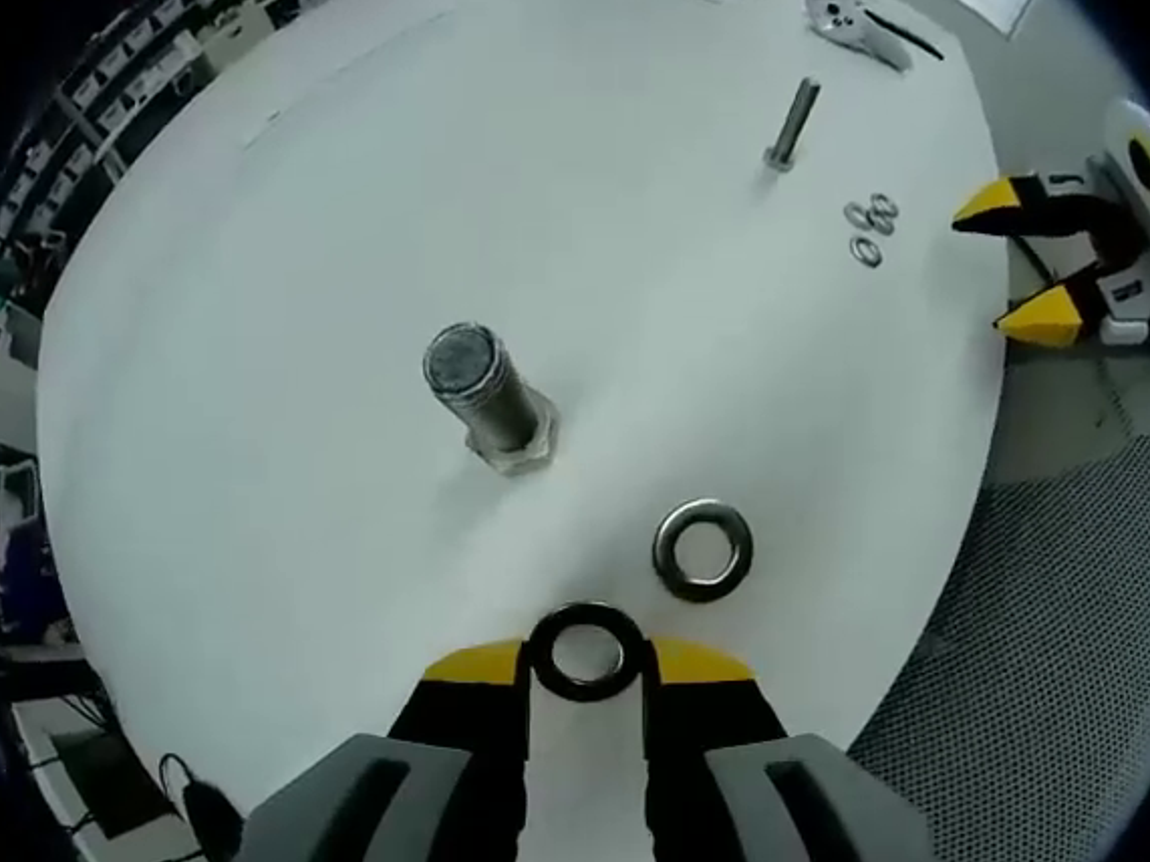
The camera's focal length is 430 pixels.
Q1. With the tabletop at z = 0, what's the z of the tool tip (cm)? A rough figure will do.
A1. 2 cm

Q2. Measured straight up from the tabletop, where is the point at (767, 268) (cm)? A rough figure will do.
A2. 0 cm

